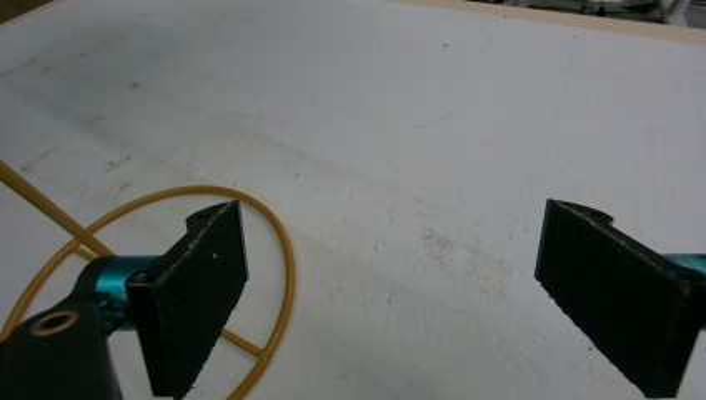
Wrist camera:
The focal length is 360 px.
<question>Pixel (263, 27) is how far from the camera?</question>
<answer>About 40.9 centimeters</answer>
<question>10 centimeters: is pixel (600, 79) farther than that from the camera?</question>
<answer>Yes</answer>
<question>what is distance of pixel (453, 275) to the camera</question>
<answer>About 19.4 centimeters</answer>
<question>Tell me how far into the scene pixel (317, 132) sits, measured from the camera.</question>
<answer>About 28.0 centimeters</answer>
